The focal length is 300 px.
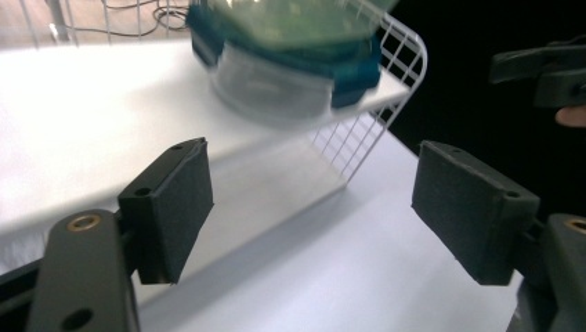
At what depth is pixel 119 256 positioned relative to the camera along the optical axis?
0.060 meters

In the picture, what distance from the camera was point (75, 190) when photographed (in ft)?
0.539

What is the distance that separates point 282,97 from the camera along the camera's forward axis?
22.0cm

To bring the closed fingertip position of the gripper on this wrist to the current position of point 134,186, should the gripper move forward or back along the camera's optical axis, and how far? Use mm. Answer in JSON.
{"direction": "back", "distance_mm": 31}

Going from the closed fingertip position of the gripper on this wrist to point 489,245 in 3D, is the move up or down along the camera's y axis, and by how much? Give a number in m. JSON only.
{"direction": "down", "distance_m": 0.025}

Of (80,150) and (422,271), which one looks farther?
(422,271)

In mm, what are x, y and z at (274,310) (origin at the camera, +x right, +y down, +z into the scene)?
(-22, 167, 345)

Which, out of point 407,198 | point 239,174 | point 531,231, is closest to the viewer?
point 531,231

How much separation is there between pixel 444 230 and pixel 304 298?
0.306 m

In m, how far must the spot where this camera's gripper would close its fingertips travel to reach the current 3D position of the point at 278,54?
0.111

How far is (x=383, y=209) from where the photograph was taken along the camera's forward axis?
498 millimetres

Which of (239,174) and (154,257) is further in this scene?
(239,174)

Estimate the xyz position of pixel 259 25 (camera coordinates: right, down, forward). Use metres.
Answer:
(-0.022, -0.091, 0.193)

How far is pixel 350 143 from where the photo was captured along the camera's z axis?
1.925 ft

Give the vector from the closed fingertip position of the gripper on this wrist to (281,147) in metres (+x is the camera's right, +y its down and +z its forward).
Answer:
(-0.025, -0.027, 0.397)

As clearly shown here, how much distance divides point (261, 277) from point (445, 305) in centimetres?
26.2

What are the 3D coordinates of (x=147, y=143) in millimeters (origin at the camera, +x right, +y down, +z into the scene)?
(-96, -15, 197)

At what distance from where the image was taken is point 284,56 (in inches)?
7.68

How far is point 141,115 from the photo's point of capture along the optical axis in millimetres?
212

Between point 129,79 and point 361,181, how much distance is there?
0.396 metres

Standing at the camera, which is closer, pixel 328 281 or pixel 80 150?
pixel 80 150

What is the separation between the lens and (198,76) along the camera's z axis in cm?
25.8

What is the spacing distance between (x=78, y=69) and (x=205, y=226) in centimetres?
21.5

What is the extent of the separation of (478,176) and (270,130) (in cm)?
17.3

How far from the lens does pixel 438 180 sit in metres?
0.097

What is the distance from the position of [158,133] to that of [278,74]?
3.61 inches

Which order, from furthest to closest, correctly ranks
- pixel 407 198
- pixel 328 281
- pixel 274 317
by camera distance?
pixel 407 198, pixel 328 281, pixel 274 317
